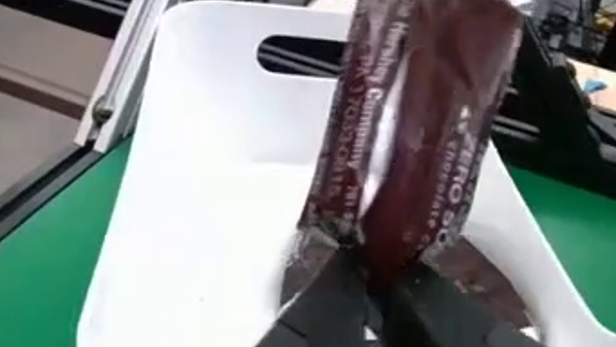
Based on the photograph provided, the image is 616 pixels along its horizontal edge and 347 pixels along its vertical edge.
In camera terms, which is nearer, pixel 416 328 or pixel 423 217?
pixel 416 328

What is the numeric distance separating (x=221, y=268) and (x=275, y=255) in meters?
0.02

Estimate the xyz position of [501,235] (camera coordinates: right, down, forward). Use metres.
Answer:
(0.071, 0.023, 0.217)

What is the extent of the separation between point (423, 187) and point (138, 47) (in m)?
0.25

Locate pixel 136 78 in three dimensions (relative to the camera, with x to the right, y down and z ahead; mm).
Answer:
(-89, -49, 305)

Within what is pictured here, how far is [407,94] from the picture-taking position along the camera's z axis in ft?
0.33

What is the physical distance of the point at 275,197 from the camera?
27.0cm

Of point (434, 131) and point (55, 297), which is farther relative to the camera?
point (55, 297)

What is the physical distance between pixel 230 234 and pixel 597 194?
211 millimetres

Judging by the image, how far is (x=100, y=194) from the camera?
0.892 feet

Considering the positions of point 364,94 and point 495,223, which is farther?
point 495,223

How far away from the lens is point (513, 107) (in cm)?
33.9

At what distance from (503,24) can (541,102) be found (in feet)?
0.78

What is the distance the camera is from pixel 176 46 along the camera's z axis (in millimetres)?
239

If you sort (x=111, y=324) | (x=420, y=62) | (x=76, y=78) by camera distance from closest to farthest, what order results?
(x=420, y=62), (x=111, y=324), (x=76, y=78)

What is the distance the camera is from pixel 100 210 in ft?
0.86

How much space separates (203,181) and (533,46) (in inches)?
7.09

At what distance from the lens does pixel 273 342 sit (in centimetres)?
7.0

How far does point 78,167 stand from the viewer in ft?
0.94

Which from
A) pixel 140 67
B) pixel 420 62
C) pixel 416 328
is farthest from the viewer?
pixel 140 67

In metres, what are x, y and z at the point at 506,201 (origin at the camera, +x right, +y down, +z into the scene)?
(0.073, 0.010, 0.216)

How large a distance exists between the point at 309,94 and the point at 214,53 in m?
0.05

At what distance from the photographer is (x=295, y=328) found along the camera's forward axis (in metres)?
0.07
